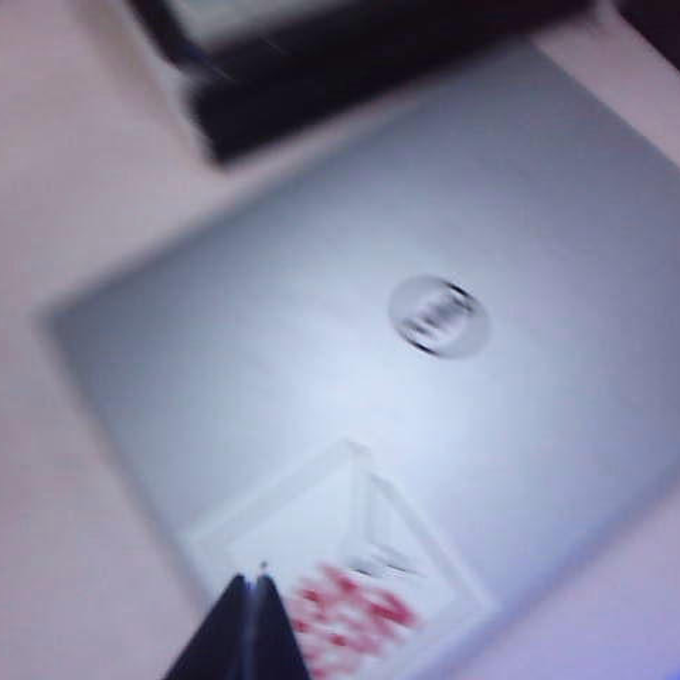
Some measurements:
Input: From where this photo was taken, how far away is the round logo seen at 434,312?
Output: About 306 millimeters from the camera.
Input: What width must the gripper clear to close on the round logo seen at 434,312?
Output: Roughly 49 millimeters.
